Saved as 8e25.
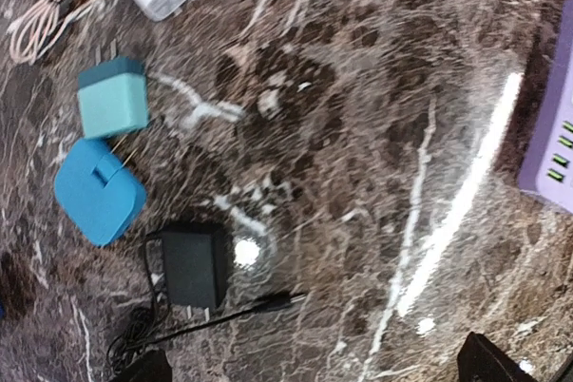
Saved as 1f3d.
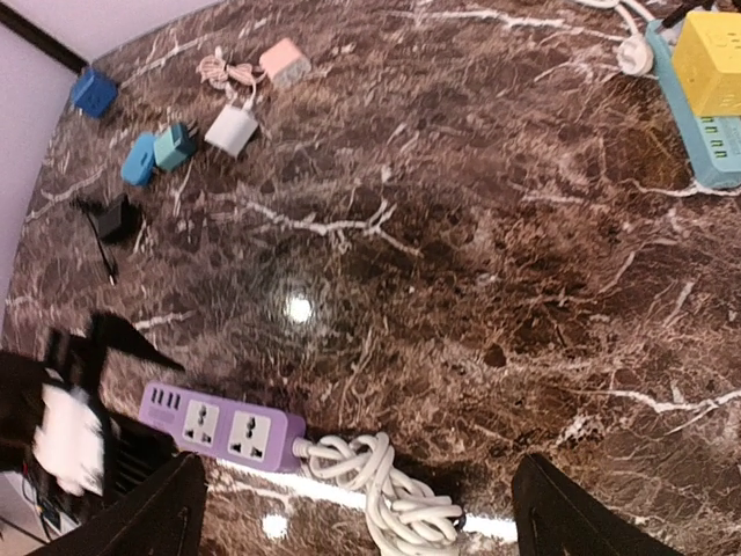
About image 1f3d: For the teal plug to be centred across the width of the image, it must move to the right.
